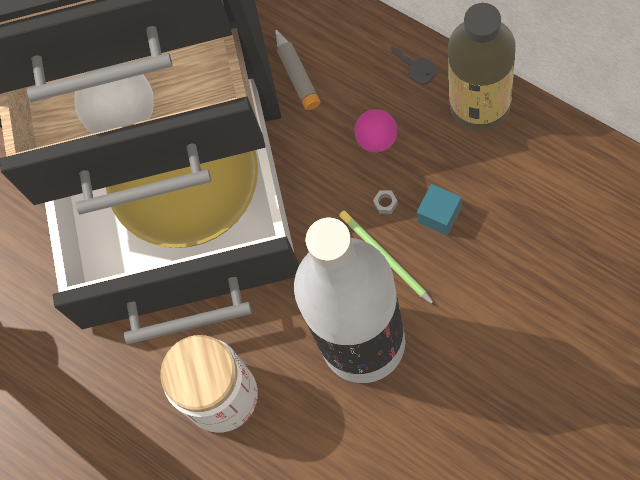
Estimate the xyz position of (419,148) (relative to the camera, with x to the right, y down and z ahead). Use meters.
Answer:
(0.093, -0.086, 1.163)

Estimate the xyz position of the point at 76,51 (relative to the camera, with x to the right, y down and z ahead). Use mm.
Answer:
(-189, -147, 965)

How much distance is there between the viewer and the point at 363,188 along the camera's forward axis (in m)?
1.157

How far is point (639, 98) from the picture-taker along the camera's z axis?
182.8cm

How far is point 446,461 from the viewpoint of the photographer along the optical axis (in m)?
1.072

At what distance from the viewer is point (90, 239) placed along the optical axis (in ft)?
3.800

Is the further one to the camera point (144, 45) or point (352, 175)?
point (352, 175)

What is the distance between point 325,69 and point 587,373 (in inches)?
14.98

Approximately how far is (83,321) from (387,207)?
0.294m

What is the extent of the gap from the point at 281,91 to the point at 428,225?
7.84 inches

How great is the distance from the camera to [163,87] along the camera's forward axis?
1092mm

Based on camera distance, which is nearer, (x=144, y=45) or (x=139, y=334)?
(x=144, y=45)

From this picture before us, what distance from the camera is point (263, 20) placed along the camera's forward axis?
1222 mm

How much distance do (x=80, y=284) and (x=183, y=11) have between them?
271 millimetres

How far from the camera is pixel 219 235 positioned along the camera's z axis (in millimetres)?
1109

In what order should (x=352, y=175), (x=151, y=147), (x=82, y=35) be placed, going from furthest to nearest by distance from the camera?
1. (x=352, y=175)
2. (x=151, y=147)
3. (x=82, y=35)

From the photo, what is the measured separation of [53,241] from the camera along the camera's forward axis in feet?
3.579
